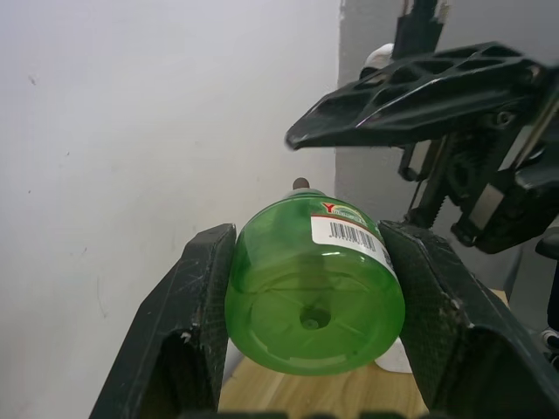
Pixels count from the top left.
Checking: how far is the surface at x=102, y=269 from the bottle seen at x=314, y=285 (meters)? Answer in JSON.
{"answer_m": 0.184}
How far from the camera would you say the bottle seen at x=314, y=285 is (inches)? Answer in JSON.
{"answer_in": 2.9}
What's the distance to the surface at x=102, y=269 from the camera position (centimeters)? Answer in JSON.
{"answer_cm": 21.4}
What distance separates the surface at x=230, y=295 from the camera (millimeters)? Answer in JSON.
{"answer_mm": 82}
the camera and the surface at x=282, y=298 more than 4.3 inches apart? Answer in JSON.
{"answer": false}
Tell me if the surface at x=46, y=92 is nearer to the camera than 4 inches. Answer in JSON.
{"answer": false}
